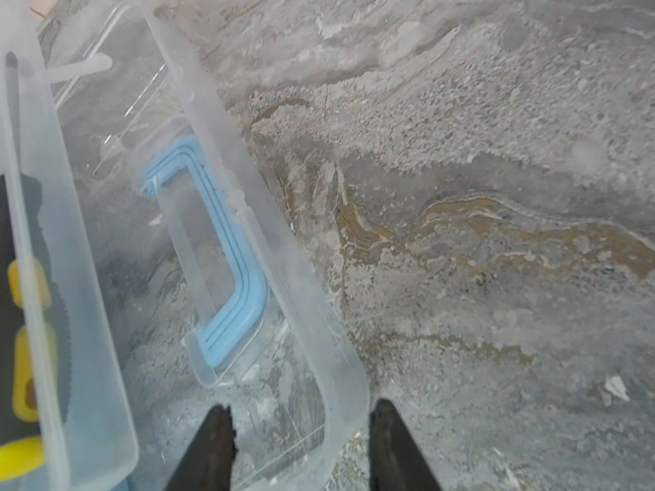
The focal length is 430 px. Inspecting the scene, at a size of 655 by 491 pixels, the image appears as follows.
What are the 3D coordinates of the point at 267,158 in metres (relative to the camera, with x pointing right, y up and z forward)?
(-0.035, 0.046, 0.232)

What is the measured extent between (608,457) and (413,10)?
179 mm

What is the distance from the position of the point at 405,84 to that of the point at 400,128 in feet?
0.067

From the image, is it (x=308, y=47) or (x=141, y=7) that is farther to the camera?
(x=141, y=7)

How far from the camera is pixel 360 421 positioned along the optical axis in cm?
19.0

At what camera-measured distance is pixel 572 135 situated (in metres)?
0.160

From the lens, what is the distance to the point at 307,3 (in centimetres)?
22.9

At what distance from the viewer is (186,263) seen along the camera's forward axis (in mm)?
254

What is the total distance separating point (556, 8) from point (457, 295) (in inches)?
4.45

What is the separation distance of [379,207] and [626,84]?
10.0cm

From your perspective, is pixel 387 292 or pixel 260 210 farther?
pixel 260 210

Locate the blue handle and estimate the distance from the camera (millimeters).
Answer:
[231, 273], 234 millimeters

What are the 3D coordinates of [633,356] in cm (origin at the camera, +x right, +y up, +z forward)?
(9.5, -3.1, 14.9)

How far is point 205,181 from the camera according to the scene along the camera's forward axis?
9.84 inches

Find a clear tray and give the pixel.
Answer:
[79,338]

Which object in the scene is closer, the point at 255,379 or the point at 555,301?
the point at 555,301

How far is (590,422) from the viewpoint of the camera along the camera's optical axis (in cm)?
15.3

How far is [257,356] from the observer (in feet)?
0.723

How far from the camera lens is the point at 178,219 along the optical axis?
0.262 m
